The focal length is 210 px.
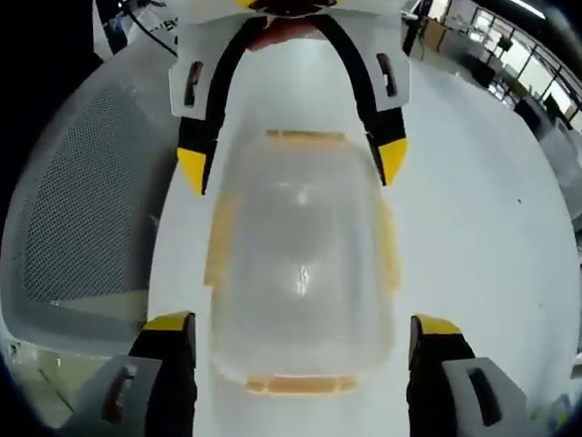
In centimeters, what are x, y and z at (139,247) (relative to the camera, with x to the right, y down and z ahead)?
(-19.1, 3.4, 21.3)

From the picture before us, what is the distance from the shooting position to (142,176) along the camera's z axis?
0.226 metres

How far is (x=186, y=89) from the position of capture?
0.277 feet

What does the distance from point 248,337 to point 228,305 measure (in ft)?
0.113

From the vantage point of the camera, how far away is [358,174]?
229 millimetres

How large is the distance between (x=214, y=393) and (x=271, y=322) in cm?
9.9

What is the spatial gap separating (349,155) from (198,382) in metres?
0.301

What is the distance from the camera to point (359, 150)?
0.245 m

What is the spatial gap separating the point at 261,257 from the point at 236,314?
2.33 inches

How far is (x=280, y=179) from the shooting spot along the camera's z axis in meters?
0.227

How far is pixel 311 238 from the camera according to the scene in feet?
0.656

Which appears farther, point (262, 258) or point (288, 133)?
point (288, 133)

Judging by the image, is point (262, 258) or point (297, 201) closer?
point (262, 258)

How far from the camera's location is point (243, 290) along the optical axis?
181 mm

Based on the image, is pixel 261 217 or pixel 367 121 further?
pixel 261 217

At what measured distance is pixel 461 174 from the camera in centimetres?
23.6

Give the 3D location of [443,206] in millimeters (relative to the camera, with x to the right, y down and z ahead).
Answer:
(191, -17, 214)
